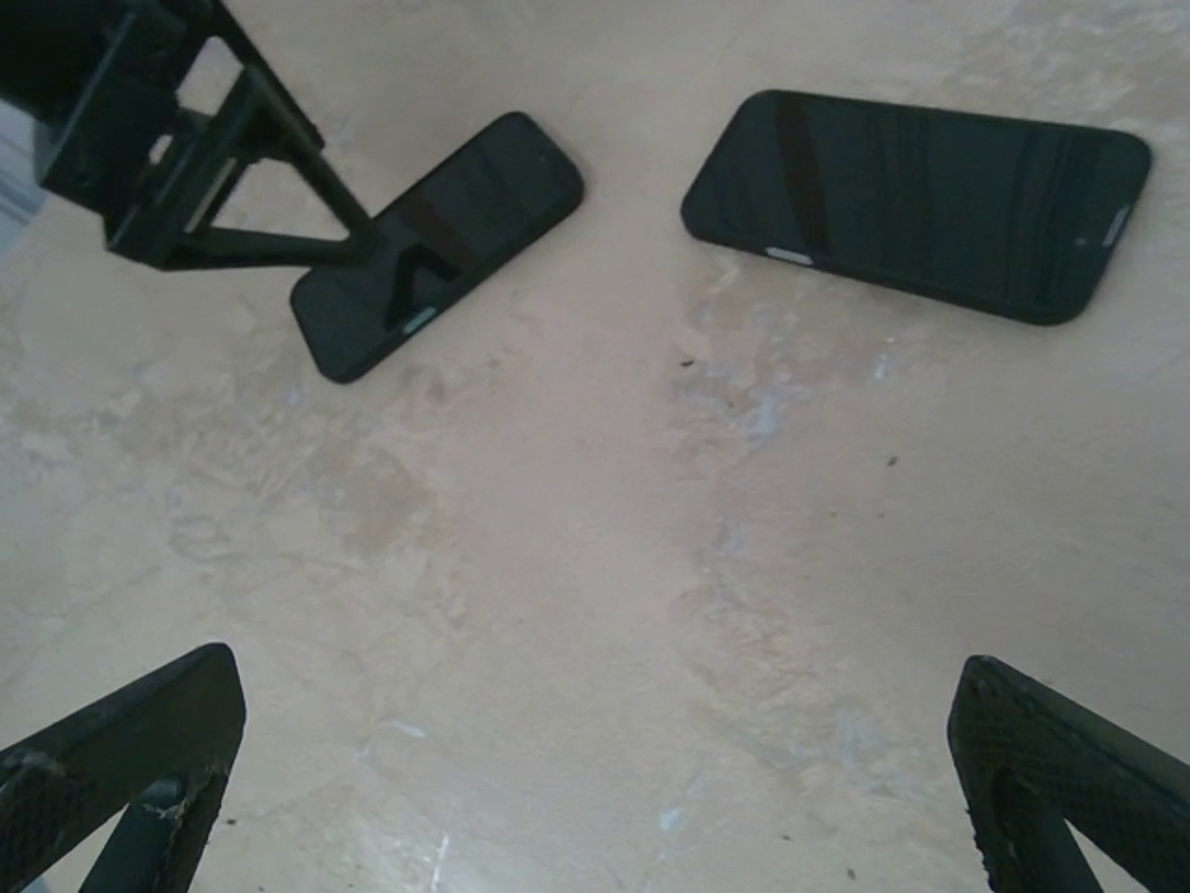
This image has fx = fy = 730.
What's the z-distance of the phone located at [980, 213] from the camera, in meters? 0.252
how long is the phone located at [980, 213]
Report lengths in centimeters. 14.9
